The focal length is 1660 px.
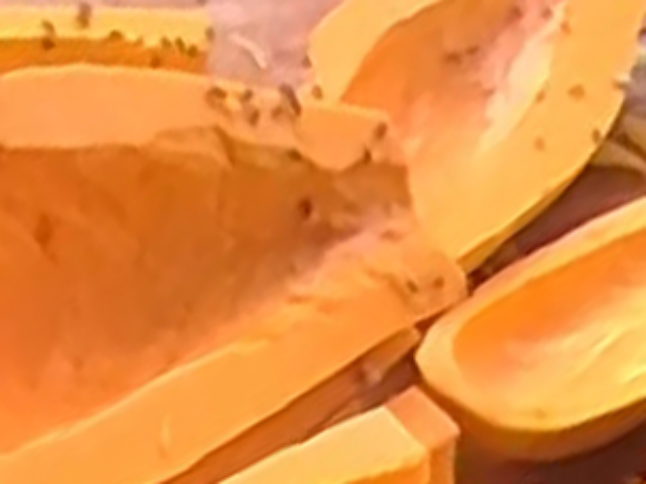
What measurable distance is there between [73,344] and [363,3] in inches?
11.51

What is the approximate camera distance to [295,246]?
0.601 metres

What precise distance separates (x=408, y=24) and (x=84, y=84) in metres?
0.297

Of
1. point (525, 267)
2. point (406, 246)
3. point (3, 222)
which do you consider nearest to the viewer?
point (3, 222)

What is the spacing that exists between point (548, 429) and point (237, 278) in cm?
13.1

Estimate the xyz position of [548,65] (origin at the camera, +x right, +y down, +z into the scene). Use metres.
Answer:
(0.112, -0.088, 0.823)

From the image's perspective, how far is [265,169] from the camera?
1.952 feet

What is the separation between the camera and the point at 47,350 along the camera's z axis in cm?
56.9

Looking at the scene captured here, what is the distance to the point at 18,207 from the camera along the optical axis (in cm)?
53.8

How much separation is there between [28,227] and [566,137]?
0.952 feet

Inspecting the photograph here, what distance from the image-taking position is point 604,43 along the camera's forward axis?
0.810m

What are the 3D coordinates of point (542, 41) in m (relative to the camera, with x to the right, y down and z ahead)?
(0.111, -0.101, 0.836)

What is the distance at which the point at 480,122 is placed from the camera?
81.9cm

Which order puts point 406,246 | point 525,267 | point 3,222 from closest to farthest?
point 3,222 → point 406,246 → point 525,267

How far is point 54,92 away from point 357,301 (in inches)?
5.13

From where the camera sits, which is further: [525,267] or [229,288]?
[525,267]

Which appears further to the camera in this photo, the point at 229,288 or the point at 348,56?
the point at 348,56

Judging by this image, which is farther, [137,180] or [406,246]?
[406,246]

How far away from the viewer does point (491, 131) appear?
81.3 cm

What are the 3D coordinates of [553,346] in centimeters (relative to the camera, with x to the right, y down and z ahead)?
(9.5, 4.3, 69.6)

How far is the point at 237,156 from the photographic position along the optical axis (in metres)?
0.587

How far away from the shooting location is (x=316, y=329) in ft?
1.861

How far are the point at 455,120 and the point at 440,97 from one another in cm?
1.4
